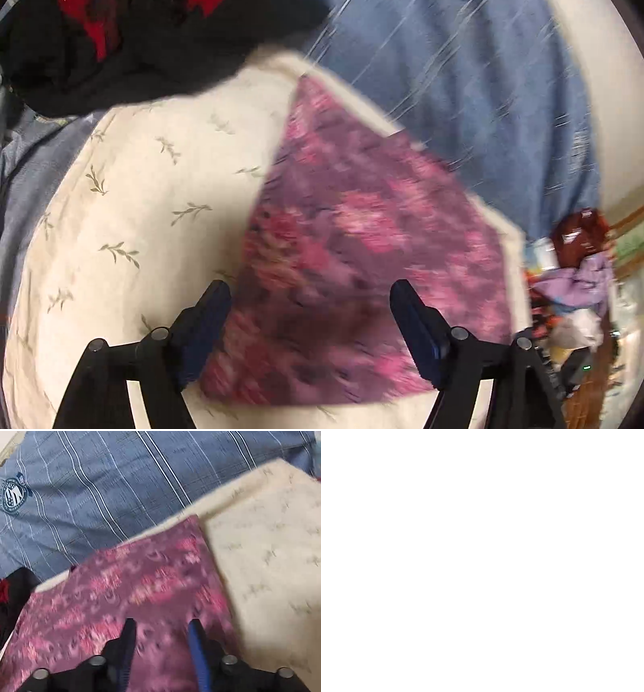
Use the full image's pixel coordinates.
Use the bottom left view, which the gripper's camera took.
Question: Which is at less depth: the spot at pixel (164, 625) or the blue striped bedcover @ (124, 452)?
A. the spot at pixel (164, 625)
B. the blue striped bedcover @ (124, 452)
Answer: A

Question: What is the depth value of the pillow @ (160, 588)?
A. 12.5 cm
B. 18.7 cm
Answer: B

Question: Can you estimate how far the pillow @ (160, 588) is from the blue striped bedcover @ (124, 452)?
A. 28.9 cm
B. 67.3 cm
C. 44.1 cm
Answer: A

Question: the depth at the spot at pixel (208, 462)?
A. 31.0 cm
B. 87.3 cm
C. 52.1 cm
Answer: A

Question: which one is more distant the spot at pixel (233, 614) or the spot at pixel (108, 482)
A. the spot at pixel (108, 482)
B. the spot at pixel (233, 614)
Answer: A

